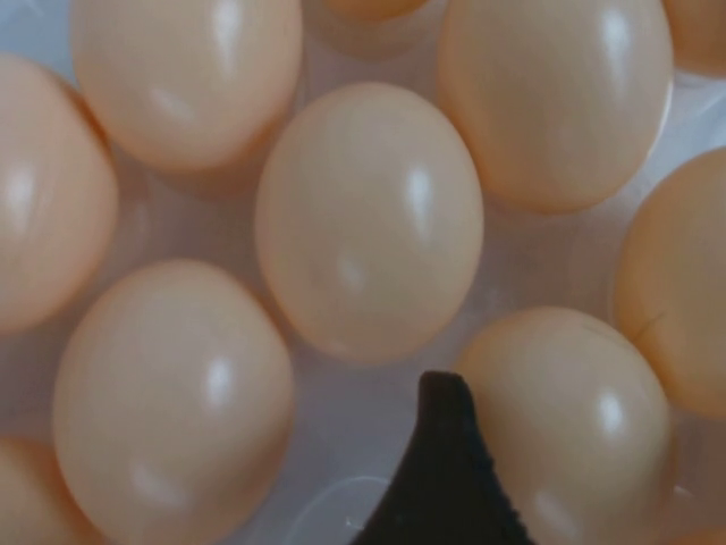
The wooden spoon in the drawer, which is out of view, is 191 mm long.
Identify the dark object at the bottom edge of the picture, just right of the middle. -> A gripper finger
Work out how far the spot at pixel (102, 60) is from the spot at pixel (93, 357). -> 5.0 cm
How far into the scene is the egg seen at (574, 437), counting from the camera? -> 11.2 cm
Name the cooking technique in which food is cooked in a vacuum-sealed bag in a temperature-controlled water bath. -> Sous vide
Using depth, how far is the spot at pixel (114, 36) from the egg seen at (574, 437)? -> 9.9 cm
Which one's further back, the spot at pixel (413, 518) or the spot at pixel (114, 36)? -> the spot at pixel (114, 36)
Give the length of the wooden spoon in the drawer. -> 191 mm
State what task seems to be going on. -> Picking up eggs
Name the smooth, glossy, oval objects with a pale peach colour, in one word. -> Eggs
